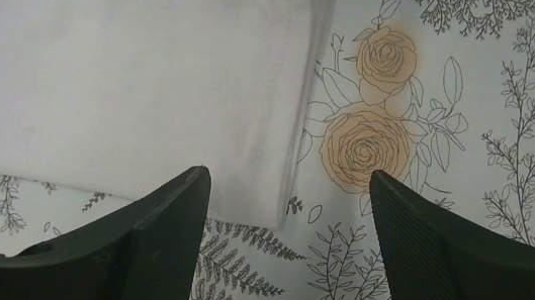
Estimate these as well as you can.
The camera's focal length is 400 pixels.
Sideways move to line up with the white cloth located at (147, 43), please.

Looks like 6.3 centimeters to the left.

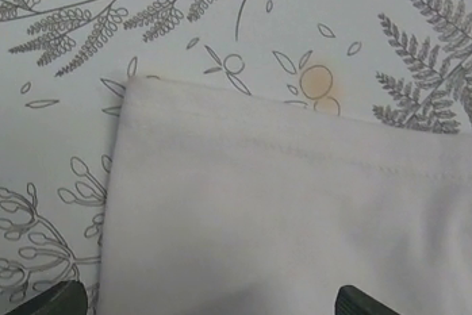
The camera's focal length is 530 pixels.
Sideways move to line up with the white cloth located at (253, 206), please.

Looks like 1.5 centimeters to the right.

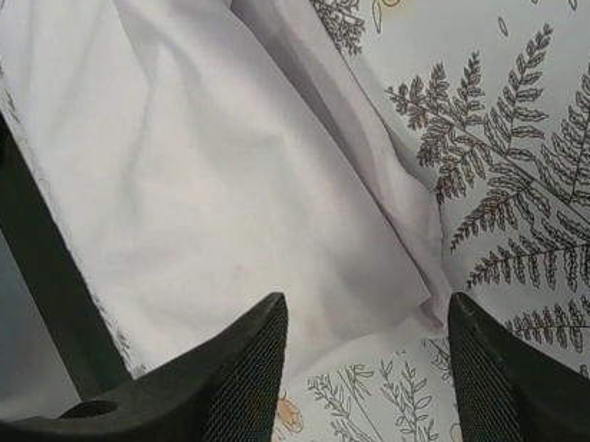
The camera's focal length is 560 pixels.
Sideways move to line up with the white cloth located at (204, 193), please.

Looks like 6.0 centimeters to the left.

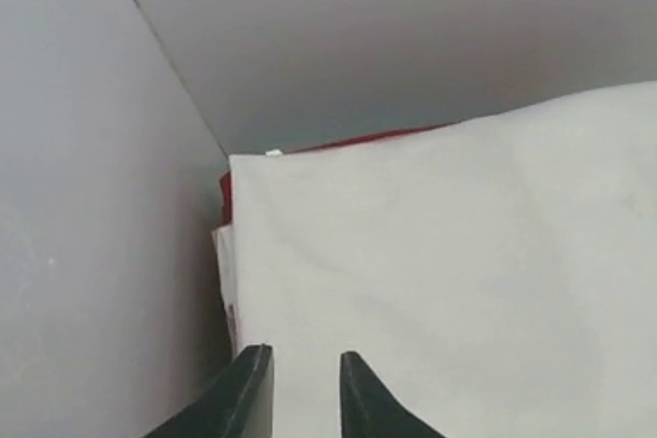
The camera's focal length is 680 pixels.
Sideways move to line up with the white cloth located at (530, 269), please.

Looks like 10.6 centimeters to the right.

